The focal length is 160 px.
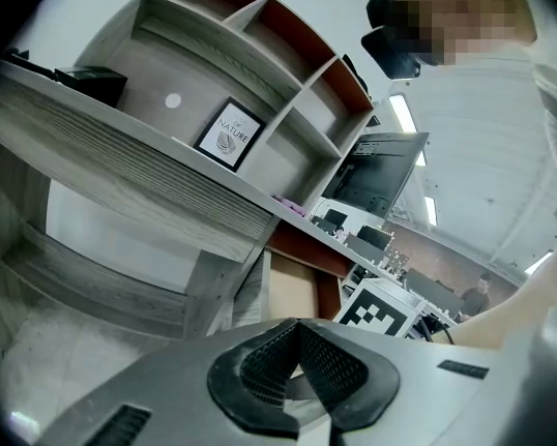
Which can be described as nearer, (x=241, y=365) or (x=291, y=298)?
(x=241, y=365)

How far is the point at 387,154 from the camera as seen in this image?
34.98 inches

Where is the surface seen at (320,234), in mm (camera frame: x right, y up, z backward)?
(48, -13, -172)

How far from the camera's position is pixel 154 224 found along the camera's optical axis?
0.470ft

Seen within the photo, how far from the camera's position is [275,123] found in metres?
0.409

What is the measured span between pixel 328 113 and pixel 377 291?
70.4 cm

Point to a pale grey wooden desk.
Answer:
(123, 171)

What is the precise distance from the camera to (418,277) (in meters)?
1.423

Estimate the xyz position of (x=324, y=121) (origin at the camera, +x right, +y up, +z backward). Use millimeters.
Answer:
(181, 430, -580)

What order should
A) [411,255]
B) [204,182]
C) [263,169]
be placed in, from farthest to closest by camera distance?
[411,255]
[263,169]
[204,182]

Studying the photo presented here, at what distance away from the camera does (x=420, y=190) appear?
2.547 m

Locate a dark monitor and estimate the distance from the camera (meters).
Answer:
[381,176], 0.871 meters

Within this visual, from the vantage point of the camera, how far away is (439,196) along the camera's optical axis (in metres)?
2.340

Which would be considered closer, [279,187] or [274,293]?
[274,293]

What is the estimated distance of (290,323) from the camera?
92 mm

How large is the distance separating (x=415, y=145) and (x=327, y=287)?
1094mm

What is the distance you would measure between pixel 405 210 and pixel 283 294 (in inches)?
200.47

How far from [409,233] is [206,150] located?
5644mm

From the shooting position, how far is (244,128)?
481 mm
